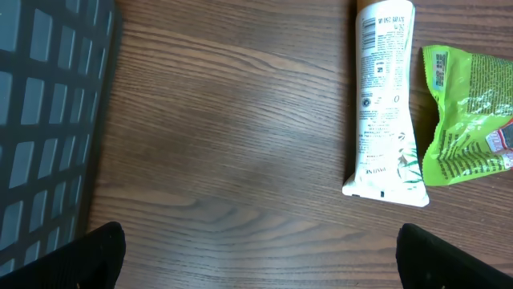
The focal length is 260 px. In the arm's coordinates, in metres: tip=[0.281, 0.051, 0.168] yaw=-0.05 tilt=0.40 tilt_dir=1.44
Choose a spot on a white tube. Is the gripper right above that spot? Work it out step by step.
White tube: pixel (385, 180)
Where the gripper would land: (251, 168)
Gap right in the image ≈ 0.123 m
Gap up in the image ≈ -0.005 m
Image right, in the arm's axes = (cos(yaw), sin(yaw)) = (cos(-0.05), sin(-0.05)) = (0.999, -0.050)
Image up, in the arm's axes = (-sin(yaw), cos(yaw)) = (0.050, 0.999)
Move = gap right * image right + gap up * image up = 0.123 * (0.999, -0.050) + (-0.005) * (0.050, 0.999) = (0.123, -0.011) m
New position = tip + move = (0.281, 0.051) + (0.123, -0.011) = (0.404, 0.040) m
Length of the move = sqrt(0.123^2 + (-0.011)^2) = 0.123 m
Lined up (within 0.02 m)? 0.123 >= 0.02, so no
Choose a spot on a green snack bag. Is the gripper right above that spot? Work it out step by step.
Green snack bag: pixel (469, 153)
Where the gripper would land: (251, 168)
Gap right in the image ≈ 0.212 m
Gap up in the image ≈ 0.019 m
Image right, in the arm's axes = (cos(yaw), sin(yaw)) = (cos(-0.05), sin(-0.05)) = (0.999, -0.050)
Image up, in the arm's axes = (-sin(yaw), cos(yaw)) = (0.050, 0.999)
Move = gap right * image right + gap up * image up = 0.212 * (0.999, -0.050) + 0.019 * (0.050, 0.999) = (0.213, 0.008) m
New position = tip + move = (0.281, 0.051) + (0.213, 0.008) = (0.494, 0.059) m
Length of the move = sqrt(0.213^2 + 0.008^2) = 0.213 m
Lined up (within 0.02 m)? 0.213 >= 0.02, so no
